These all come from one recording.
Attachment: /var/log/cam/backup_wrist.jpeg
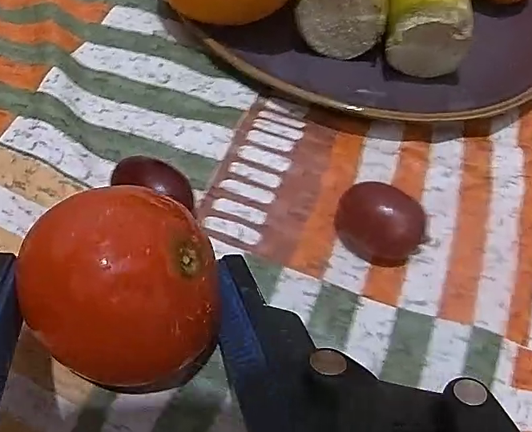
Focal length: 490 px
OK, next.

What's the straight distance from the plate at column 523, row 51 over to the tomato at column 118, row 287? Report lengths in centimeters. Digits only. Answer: 18.5
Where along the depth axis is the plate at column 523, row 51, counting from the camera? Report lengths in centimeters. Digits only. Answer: 18.3
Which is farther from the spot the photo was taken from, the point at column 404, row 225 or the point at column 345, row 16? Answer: point at column 345, row 16
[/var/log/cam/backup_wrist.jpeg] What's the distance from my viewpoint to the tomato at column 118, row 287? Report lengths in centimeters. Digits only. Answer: 9.1
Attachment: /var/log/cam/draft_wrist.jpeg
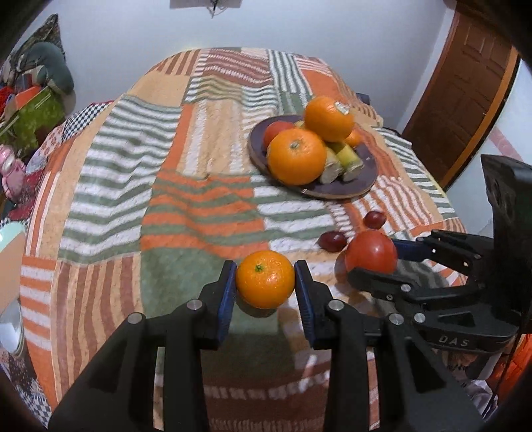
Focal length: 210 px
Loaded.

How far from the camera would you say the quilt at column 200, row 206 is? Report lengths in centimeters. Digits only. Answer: 20.4
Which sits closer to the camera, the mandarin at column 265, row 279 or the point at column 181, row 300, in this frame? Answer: mandarin at column 265, row 279
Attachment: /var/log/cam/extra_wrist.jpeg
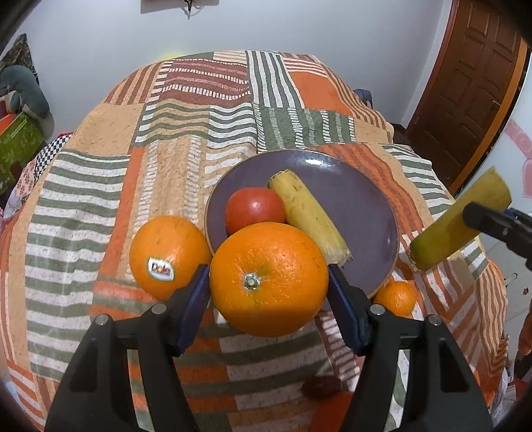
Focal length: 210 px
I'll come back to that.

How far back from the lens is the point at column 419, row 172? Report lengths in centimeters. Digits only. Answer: 29.8
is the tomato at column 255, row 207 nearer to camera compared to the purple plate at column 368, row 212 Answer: yes
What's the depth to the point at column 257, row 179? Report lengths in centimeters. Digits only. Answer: 22.8
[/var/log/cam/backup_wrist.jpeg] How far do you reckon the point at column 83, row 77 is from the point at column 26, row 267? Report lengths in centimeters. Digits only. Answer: 10.3
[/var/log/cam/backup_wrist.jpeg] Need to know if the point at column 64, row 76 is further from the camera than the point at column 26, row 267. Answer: yes
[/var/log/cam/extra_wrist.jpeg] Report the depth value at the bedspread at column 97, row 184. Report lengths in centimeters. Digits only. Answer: 20.4
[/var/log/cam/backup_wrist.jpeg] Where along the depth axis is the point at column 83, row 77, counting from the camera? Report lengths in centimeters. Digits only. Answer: 17.5
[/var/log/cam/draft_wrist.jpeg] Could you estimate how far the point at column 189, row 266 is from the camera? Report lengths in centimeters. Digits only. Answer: 14.3
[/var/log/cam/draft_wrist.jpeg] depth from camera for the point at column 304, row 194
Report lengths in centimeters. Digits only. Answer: 23.4
